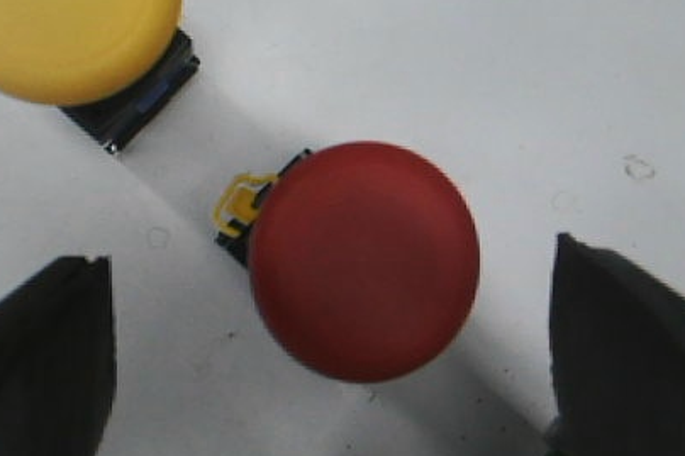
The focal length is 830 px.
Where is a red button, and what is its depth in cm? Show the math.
Pixel: (365, 246)
Endpoints: (281, 179), (447, 344)
Apparent size = sqrt((447 - 281)^2 + (344 - 179)^2) = 234 px
Physical size ≈ 3.8 cm
Depth = focal length * physical size / apparent size = 830 * 3.8 / 234 = 13.5 cm
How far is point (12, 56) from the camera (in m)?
0.131
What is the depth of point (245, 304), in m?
0.204
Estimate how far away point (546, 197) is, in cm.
22.2
